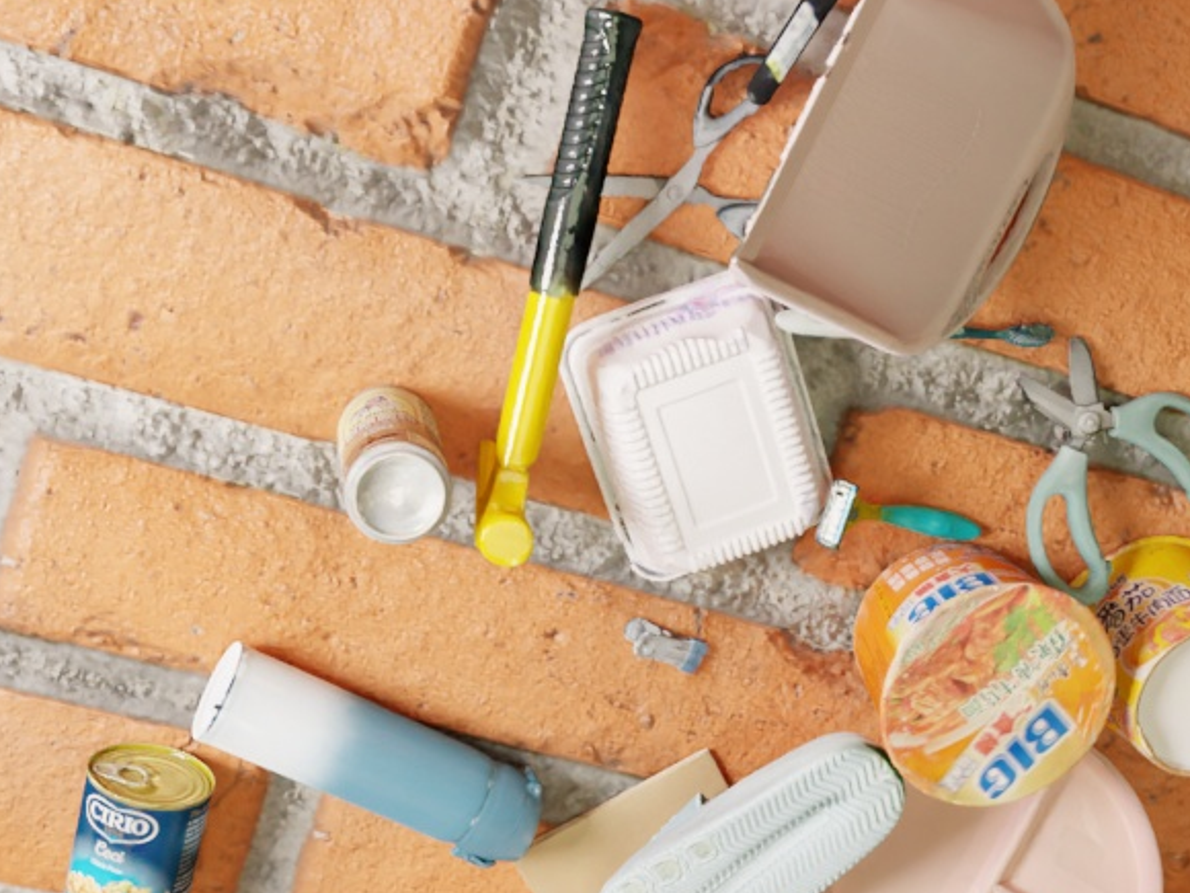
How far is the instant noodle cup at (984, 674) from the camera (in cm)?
118.1
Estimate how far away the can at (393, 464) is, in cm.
105.0
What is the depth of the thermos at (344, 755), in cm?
115.6
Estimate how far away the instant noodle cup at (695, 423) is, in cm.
111.4
